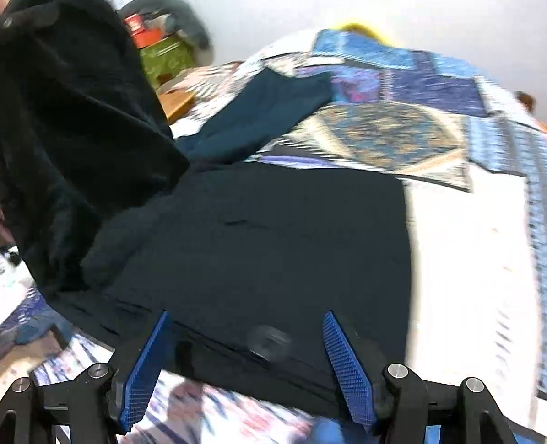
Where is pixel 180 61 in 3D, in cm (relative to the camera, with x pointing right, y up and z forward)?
(-53.8, 99.4, 146.7)

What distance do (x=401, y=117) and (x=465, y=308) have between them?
0.288 metres

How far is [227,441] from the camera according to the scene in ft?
0.329

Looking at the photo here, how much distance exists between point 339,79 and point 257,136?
11.79 inches

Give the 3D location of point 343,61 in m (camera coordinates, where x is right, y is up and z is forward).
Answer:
(0.171, 0.375, 0.572)

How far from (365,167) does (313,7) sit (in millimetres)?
1344

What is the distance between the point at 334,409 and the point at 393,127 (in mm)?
348

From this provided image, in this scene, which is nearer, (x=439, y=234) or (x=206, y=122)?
(x=439, y=234)

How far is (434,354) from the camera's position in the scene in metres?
0.139

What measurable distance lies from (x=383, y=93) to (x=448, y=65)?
0.204 meters

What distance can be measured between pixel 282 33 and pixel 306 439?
1.678 metres

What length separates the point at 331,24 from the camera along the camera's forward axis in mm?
1188

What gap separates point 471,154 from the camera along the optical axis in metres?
0.308

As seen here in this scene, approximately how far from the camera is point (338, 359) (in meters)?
0.089

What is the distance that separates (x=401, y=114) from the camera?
0.361 m

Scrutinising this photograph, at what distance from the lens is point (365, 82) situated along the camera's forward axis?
53.7 cm

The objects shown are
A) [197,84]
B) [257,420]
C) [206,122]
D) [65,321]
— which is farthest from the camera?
[197,84]

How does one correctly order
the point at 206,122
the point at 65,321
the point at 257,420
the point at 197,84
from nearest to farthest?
1. the point at 257,420
2. the point at 65,321
3. the point at 206,122
4. the point at 197,84

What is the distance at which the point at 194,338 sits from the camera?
0.446 feet

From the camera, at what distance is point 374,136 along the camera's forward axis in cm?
34.3

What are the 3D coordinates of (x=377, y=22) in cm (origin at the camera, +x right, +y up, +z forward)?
(54.2, 100.3, 108.6)

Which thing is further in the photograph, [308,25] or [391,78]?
[308,25]

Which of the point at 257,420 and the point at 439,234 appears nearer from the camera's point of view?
the point at 257,420
